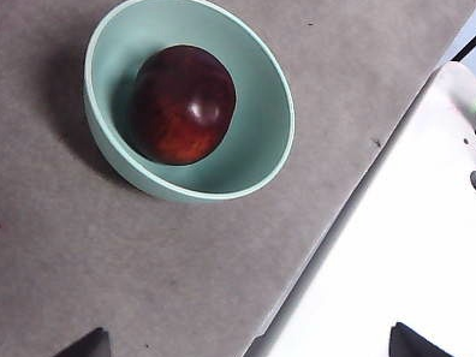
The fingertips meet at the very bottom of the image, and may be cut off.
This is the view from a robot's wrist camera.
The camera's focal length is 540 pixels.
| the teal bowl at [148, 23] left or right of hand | Left. |
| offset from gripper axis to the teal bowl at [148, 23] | Left 61 millimeters; up 61 millimeters. |
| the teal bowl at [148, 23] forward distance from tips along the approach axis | 229 millimeters. |
